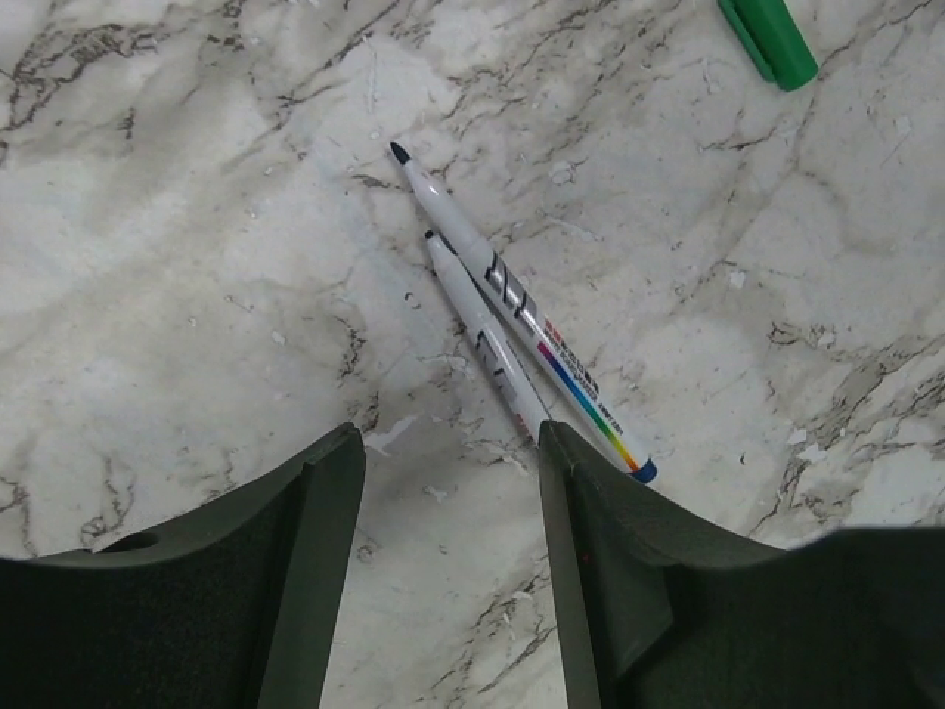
If the shorter pen at (483, 331) were picked up and set down at the green cap at (762, 22), which way would it have moved across the image: left or right?
Right
To reach the green cap at (762, 22) in this image, which way should the shorter pen at (483, 331) go vertically?
Up
